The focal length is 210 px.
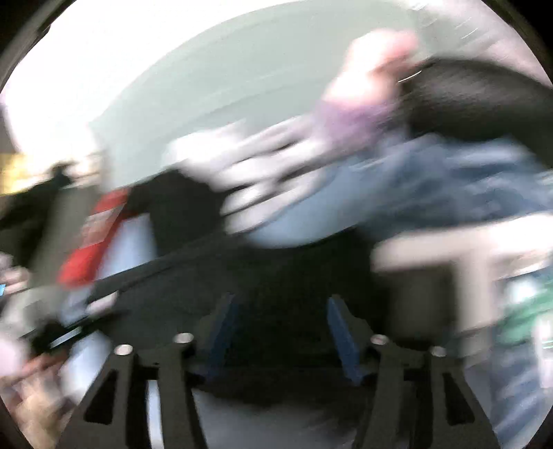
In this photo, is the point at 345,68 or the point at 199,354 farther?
the point at 345,68

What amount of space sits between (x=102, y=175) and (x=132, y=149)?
221mm

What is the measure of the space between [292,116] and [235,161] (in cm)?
19.3

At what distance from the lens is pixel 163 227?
333 mm

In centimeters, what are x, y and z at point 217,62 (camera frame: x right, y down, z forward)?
(-13.1, -37.8, 32.5)

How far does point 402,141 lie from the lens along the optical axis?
0.782ft

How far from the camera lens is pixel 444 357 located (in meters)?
0.05

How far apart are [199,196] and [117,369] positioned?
1.021ft

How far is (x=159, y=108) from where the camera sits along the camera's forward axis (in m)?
0.40

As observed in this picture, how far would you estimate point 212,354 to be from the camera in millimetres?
70

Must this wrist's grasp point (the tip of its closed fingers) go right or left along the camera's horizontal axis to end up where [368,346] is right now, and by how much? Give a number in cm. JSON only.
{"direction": "right", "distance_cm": 3.3}

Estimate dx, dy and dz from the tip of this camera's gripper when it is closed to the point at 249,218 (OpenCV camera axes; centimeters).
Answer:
(-4.8, -7.0, 20.4)

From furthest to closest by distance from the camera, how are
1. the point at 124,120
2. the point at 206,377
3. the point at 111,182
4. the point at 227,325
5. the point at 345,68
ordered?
the point at 111,182
the point at 124,120
the point at 345,68
the point at 227,325
the point at 206,377

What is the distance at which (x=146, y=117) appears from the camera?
418 mm

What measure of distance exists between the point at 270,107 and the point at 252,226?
275mm

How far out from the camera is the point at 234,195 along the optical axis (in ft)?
1.07

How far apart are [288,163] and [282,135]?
68mm

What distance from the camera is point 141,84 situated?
345 mm

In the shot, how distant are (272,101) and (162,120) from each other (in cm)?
28.7

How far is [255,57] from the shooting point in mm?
317

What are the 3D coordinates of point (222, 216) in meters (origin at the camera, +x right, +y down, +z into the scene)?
(-0.087, -0.037, 0.322)

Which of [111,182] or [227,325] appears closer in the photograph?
[227,325]

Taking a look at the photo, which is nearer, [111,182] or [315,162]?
[315,162]

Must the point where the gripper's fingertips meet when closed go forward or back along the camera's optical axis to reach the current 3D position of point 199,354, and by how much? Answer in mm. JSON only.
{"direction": "back", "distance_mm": 61}

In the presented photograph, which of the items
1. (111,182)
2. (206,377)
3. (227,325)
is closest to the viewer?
(206,377)

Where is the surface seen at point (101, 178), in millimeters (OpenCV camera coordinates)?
(-656, -227, 565)

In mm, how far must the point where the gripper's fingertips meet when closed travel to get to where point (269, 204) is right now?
224
